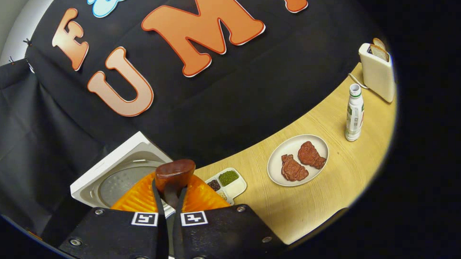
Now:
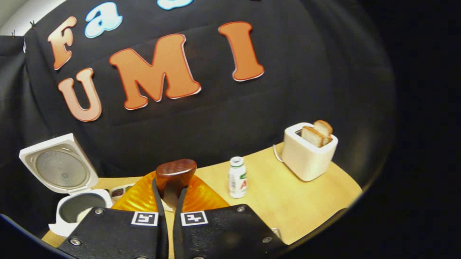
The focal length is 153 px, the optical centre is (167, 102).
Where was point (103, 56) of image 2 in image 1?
[131, 27]
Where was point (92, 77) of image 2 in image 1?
[126, 57]
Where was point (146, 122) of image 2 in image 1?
[220, 87]
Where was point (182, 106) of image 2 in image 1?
[251, 53]
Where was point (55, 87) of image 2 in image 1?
[85, 90]
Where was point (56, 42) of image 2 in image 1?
[64, 41]
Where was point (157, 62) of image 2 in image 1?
[204, 9]
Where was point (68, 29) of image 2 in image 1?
[71, 22]
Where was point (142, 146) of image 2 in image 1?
[222, 119]
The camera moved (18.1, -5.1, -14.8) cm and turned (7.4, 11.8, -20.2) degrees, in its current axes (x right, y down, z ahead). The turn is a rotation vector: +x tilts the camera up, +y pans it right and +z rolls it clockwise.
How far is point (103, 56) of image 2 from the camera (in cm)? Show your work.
Same point in image 1: (131, 27)
Lens distortion: too large to triangulate
Depth by eye ≈ 68.0 cm
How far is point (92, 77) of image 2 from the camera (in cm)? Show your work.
Same point in image 1: (126, 57)
Lens distortion: too large to triangulate
Depth by eye ≈ 71.4 cm
